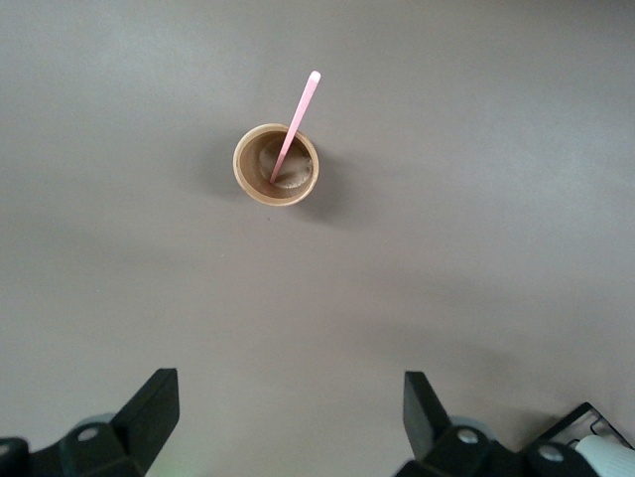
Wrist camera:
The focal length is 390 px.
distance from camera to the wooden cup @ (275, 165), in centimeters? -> 44.2 cm
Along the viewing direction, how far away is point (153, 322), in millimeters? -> 550 mm
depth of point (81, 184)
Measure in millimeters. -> 507 mm
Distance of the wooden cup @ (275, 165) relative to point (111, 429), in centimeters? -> 36.0 cm
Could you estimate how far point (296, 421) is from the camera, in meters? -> 0.585 m
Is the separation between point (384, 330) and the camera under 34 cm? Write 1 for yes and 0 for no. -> 0
